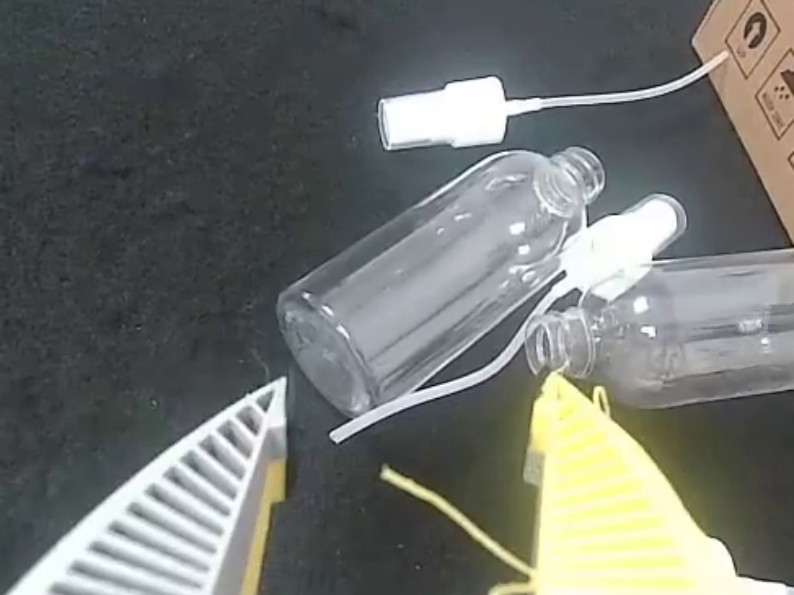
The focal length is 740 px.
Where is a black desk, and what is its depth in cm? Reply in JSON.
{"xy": [72, 160], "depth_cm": 24.1}
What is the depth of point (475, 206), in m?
0.210
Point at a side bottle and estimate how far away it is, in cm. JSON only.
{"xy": [739, 325], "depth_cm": 19.8}
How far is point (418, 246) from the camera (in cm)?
19.9
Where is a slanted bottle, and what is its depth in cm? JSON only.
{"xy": [429, 276], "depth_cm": 19.4}
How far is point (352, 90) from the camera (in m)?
0.275
